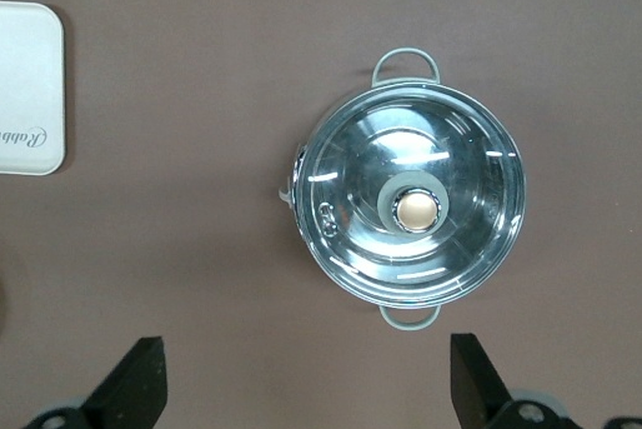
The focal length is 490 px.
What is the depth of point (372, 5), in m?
0.604
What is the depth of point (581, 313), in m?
0.655
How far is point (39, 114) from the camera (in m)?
0.625
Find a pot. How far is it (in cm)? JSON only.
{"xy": [405, 195], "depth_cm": 45.8}
